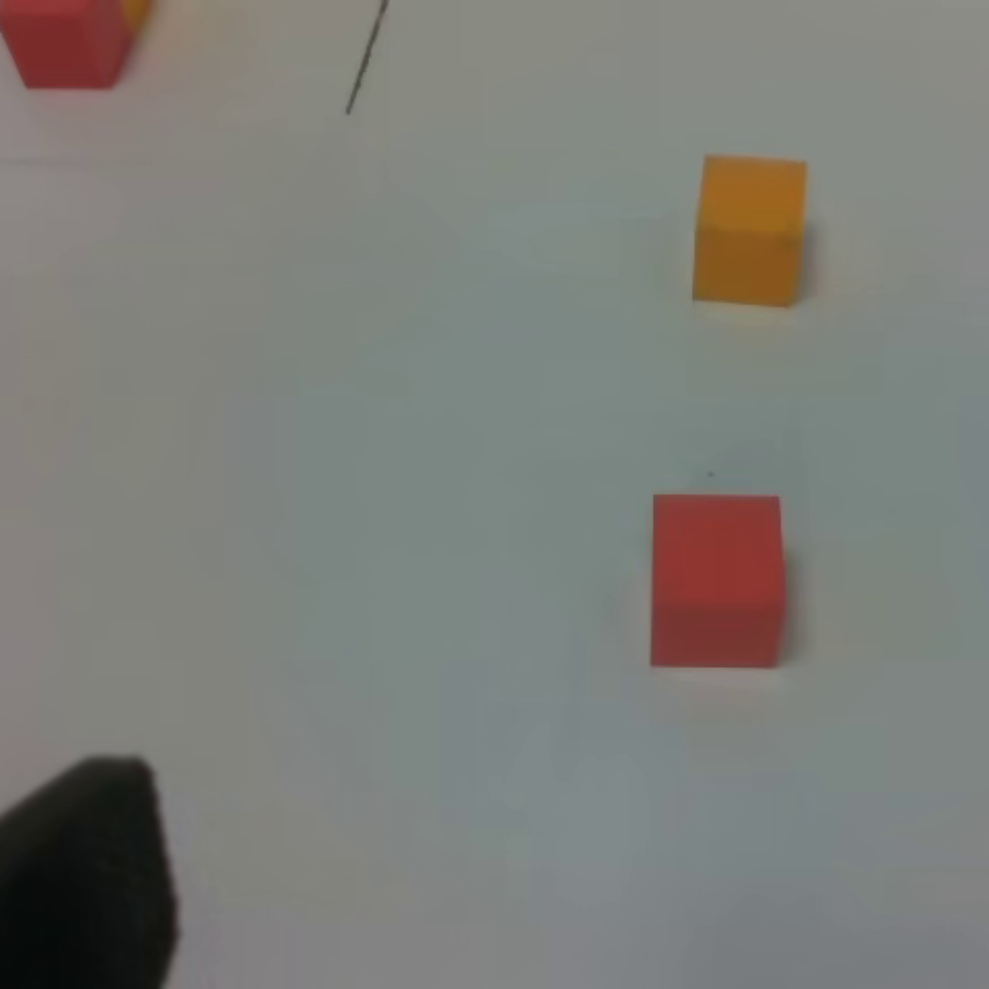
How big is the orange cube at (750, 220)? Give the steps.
Physical span ≈ 5.5 cm
Endpoints: (744, 301), (756, 159)
Span in the image = √((756 − 744)² + (301 − 159)²) = 143 px
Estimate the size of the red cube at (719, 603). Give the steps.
Physical span ≈ 5.4 cm
Endpoints: (719, 497), (719, 666)
Span in the image = 666 − 497 = 169 px
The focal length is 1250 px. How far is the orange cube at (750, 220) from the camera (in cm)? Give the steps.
Distance from the camera = focal length × physical span / span in the image = 1250 × 5.5 / 143 = 48.1 cm
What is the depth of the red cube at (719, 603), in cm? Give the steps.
Distance from the camera = focal length × physical span / span in the image = 1250 × 5.4 / 169 = 39.9 cm
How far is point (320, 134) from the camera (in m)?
0.564
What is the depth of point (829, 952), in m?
0.347
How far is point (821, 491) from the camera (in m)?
0.448
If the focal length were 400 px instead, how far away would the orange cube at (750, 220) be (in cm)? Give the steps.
Distance from the camera = focal length × physical span / span in the image = 400 × 5.5 / 143 = 15.4 cm
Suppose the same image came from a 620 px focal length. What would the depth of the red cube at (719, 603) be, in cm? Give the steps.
Distance from the camera = focal length × physical span / span in the image = 620 × 5.4 / 169 = 19.8 cm
